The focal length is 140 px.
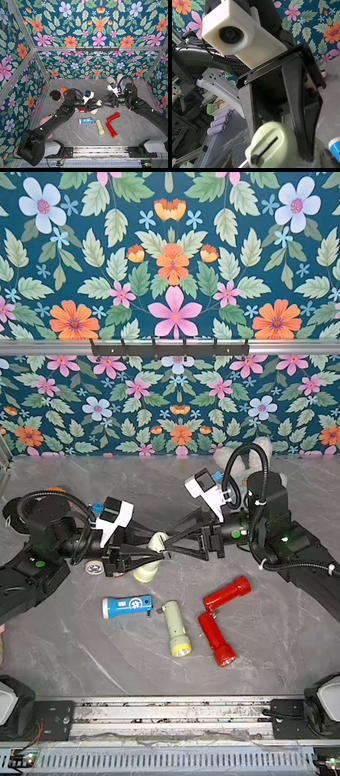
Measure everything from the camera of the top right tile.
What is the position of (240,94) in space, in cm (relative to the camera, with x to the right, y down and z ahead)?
(-1.7, 1.1, 16.7)

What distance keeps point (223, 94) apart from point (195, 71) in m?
0.104

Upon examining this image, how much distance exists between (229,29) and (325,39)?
0.636 metres

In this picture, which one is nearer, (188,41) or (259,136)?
(259,136)

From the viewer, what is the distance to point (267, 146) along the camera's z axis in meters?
0.092

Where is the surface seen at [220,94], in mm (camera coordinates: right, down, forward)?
(-109, 29, 463)

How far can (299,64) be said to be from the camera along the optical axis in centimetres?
13.2

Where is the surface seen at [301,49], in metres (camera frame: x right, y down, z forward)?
(0.051, -0.036, 0.149)

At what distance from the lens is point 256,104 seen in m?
0.156

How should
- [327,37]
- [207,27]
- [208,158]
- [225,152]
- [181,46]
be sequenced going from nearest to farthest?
[225,152], [207,27], [181,46], [327,37], [208,158]

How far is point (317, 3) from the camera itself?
21.39 inches

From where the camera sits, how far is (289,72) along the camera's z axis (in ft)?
0.438

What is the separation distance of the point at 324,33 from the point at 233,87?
1.548ft

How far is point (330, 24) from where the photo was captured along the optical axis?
57.9 cm

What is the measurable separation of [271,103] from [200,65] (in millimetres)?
250

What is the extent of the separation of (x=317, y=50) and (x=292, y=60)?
60.0 centimetres

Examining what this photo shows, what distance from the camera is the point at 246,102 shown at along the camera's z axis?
0.157m

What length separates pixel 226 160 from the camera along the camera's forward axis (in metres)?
0.089

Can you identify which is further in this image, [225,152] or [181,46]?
[181,46]

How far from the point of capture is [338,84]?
1.641 feet

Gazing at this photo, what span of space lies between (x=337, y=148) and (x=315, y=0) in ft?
1.712

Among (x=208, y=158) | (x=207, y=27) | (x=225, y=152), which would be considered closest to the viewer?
(x=225, y=152)
